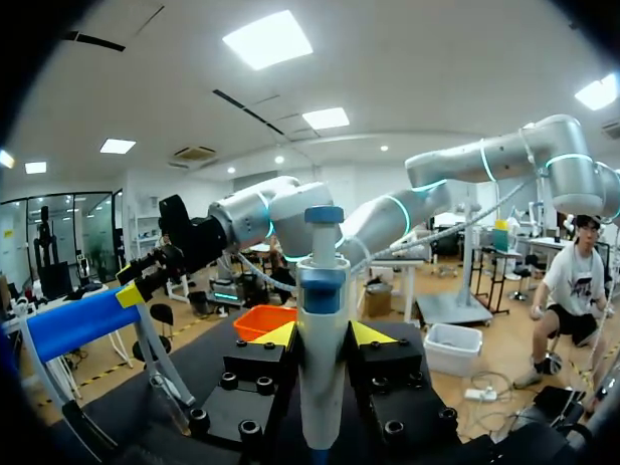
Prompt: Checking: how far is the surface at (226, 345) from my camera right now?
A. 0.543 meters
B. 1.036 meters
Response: A

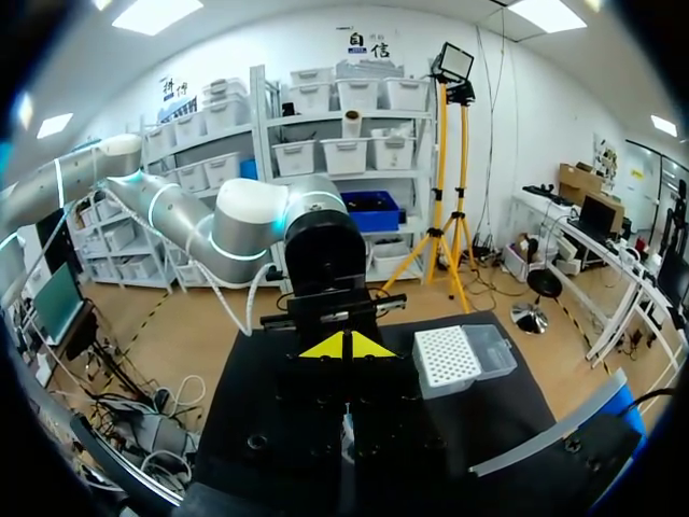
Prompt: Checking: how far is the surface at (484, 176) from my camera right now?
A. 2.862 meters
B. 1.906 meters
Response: B

